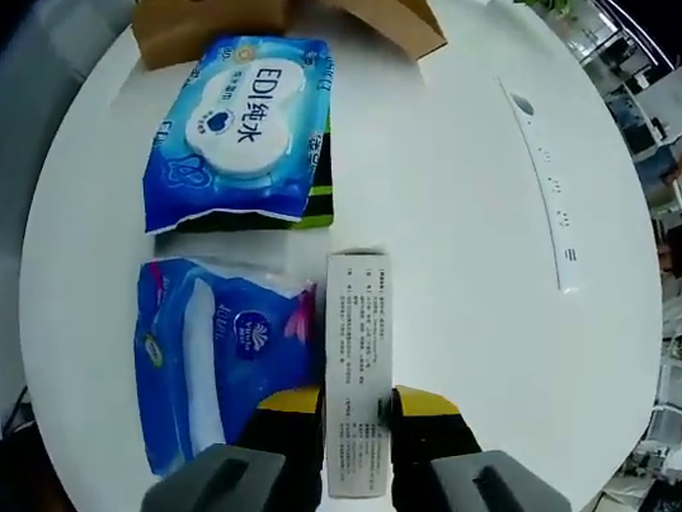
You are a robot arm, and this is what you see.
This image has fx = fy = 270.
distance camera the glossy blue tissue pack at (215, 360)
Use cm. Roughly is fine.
Around 9 cm.

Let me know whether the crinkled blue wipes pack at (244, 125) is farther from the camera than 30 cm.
no

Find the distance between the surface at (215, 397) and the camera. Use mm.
Its depth is about 91 mm.

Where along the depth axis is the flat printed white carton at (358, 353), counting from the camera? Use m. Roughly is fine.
Roughly 0.10 m.

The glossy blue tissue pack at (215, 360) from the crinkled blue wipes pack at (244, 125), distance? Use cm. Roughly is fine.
It's about 13 cm.

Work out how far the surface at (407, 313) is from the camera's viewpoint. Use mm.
Depth: 177 mm.

